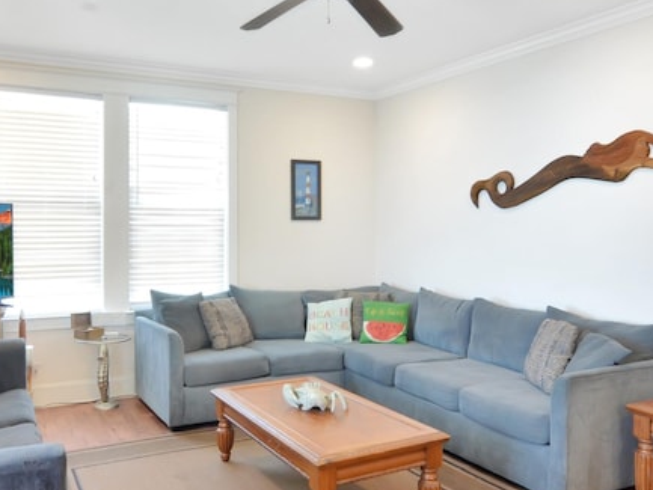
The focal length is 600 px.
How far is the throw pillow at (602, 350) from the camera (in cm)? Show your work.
Opposite edges: (568, 363), (632, 352)
True span ≈ 35.3 cm
Span in the image = √((632 - 568)² + (363 - 352)²) = 65 px
Depth = focal length · true span / span in the image = 600 · 35.3 / 65 = 325.8 cm
